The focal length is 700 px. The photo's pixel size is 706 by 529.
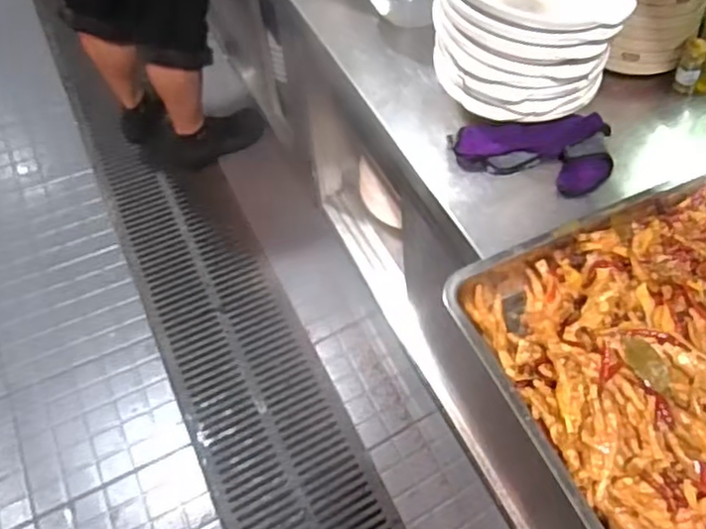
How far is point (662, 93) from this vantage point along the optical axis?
1.112 meters

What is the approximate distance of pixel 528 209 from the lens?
37.38 inches

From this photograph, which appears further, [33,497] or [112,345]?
[112,345]

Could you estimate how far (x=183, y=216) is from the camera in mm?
2095

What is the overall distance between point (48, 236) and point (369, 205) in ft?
2.988

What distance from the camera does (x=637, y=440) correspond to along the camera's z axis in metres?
0.697

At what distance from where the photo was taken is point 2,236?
6.861ft

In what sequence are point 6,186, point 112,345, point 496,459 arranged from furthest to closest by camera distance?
point 6,186 > point 112,345 > point 496,459

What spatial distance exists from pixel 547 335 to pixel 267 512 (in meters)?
1.002

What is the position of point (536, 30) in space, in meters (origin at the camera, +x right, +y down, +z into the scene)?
(0.248, -0.317, 0.892)

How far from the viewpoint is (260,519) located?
5.178 ft

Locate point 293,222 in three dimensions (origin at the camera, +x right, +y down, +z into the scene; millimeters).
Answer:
(-147, -124, 2049)

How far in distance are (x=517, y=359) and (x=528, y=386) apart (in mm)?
43

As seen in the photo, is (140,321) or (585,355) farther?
(140,321)

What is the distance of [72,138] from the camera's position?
7.832 feet

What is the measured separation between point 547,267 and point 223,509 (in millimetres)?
1009

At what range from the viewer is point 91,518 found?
161.7 centimetres

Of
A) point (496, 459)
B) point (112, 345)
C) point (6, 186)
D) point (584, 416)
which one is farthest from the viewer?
point (6, 186)

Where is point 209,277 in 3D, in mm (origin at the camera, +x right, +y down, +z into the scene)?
(-350, 23, 1973)

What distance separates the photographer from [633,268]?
29.82 inches

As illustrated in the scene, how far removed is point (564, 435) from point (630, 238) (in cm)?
24.0

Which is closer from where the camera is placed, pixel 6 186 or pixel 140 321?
pixel 140 321

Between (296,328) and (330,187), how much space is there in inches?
14.32
